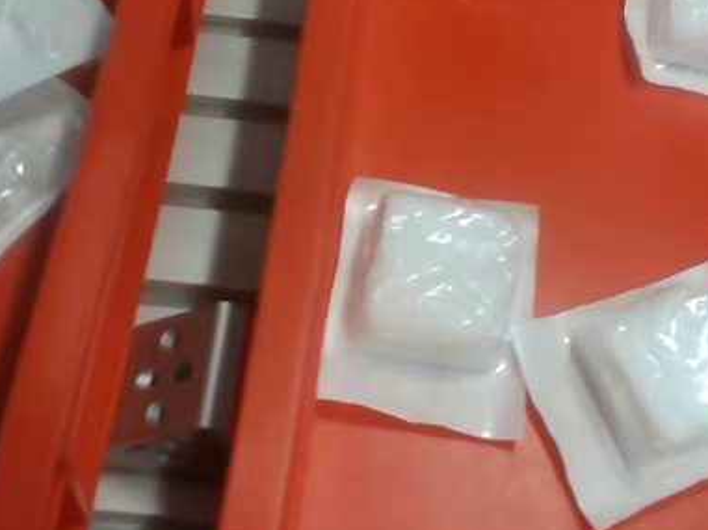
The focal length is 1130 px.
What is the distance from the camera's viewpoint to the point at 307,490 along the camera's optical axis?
0.365 metres

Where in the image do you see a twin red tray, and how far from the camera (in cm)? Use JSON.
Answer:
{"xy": [106, 309], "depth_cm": 32.4}

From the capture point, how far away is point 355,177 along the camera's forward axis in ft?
1.337

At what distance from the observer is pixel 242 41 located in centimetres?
44.1

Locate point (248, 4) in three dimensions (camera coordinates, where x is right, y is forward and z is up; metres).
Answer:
(-0.042, 0.448, 0.104)

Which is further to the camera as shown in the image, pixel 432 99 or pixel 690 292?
pixel 432 99

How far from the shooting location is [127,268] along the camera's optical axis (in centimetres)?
35.2

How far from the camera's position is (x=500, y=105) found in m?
0.437

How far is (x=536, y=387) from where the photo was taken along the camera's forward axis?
38.3cm

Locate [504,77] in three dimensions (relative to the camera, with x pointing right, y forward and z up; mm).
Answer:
(59, 443, 74)

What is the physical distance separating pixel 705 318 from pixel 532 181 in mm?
84

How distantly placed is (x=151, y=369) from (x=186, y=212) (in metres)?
0.070

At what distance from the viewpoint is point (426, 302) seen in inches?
14.52

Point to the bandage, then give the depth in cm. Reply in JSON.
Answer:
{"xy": [435, 294], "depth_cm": 37.0}

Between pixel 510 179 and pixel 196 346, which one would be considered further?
pixel 510 179

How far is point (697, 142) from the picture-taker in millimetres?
438

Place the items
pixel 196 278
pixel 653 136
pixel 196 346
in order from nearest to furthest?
pixel 196 346 → pixel 196 278 → pixel 653 136

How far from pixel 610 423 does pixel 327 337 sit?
0.096m

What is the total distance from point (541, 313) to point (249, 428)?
142 millimetres
